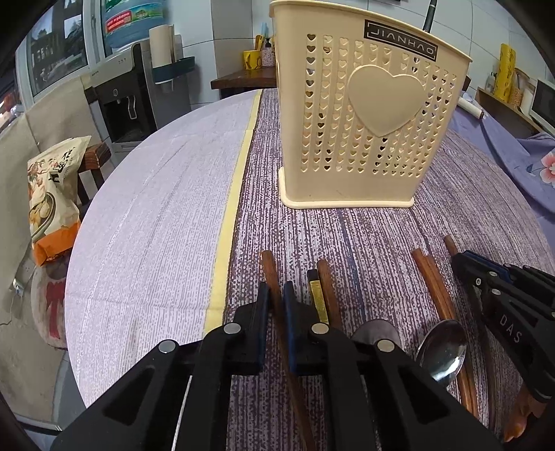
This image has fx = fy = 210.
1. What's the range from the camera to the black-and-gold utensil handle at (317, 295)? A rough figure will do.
It's roughly 5 in from the lens.
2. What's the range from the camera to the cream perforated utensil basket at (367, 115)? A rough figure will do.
It's roughly 4 in from the lens.
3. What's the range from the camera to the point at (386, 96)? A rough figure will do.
It's roughly 4 in from the lens.
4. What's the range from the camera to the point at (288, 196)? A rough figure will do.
It's roughly 7 in from the lens.
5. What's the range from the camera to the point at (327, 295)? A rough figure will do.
It's roughly 5 in from the lens.
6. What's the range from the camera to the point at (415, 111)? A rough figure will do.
It's roughly 4 in from the lens.
